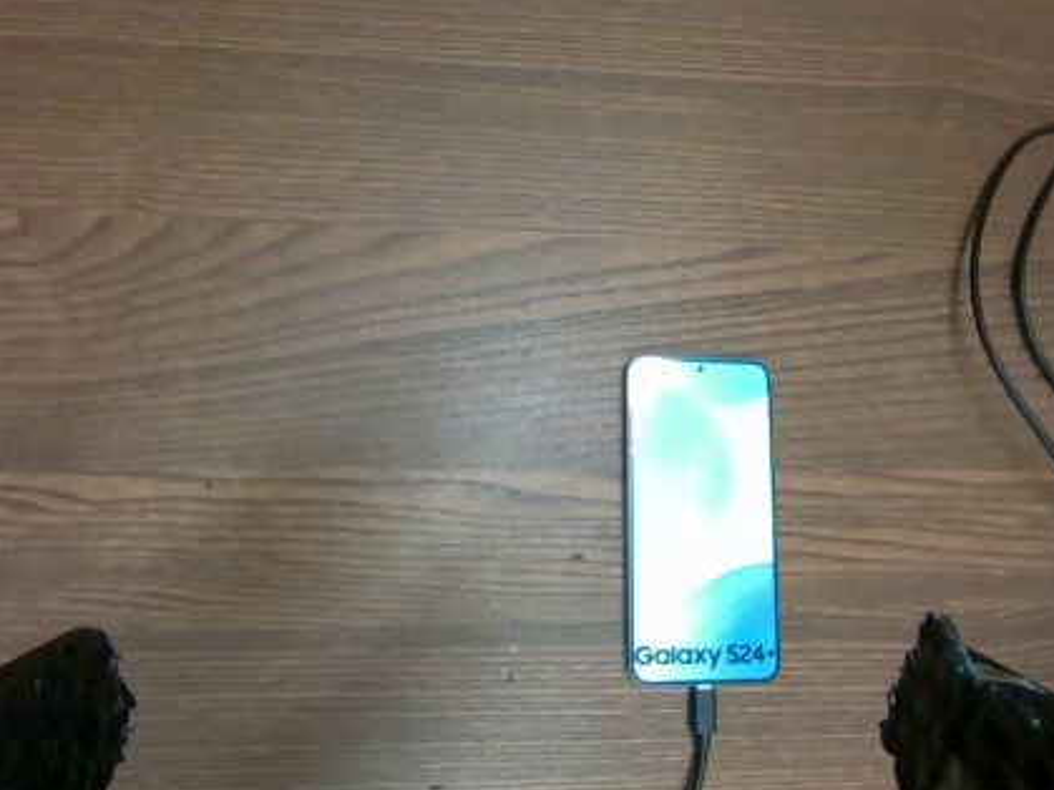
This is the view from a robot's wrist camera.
Along its longest axis, how long is the phone? Answer: Approx. 15.9 cm.
Confirm or deny: the phone is wider than 20 cm. True or false? Answer: False.
For this image, determine the depth of the phone. Answer: Approx. 40.5 cm.
